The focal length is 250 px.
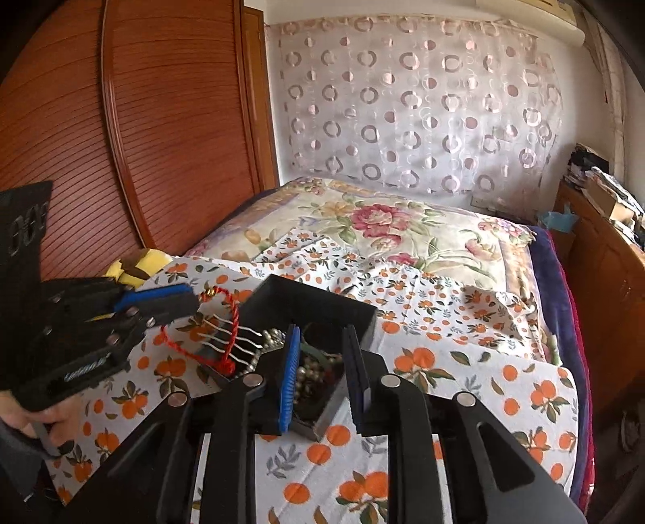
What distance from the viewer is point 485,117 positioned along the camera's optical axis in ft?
3.98

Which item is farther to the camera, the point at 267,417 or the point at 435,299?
the point at 435,299

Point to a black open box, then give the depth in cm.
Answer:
(323, 306), 25.5 cm

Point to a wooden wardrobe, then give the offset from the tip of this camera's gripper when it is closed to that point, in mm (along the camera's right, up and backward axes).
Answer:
(161,121), offset (-607, 608, -540)

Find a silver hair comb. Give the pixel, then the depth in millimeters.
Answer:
(271,340), 229 millimeters

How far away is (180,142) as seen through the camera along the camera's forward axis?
0.79 meters

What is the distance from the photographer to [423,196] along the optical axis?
72.16 inches

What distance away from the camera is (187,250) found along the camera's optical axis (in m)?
0.98

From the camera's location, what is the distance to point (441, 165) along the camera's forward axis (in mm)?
1615

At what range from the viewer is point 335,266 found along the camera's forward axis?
2.515 ft

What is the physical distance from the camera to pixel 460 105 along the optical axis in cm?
126.0

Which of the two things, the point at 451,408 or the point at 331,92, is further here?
the point at 331,92

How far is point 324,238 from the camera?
948 millimetres

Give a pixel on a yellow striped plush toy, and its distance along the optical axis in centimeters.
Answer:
(137, 266), 51.6 centimeters

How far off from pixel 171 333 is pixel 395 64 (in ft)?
6.61

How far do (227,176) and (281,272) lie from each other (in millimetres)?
701

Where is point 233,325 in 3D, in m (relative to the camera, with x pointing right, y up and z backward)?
(-0.085, -0.052, -0.226)

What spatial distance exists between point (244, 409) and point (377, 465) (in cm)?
17.0

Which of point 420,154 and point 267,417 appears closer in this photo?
point 267,417

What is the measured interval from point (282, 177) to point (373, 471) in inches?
95.88

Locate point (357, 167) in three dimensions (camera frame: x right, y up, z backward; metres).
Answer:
(0.301, 0.876, -1.936)
